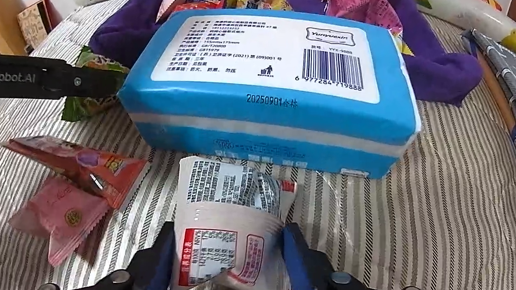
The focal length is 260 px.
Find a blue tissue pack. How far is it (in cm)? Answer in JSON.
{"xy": [287, 88], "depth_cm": 10.7}
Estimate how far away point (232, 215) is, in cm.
10.3
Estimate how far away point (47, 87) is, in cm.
9.4
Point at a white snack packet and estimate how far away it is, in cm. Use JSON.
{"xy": [232, 209], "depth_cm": 10.4}
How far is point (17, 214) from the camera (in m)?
0.126
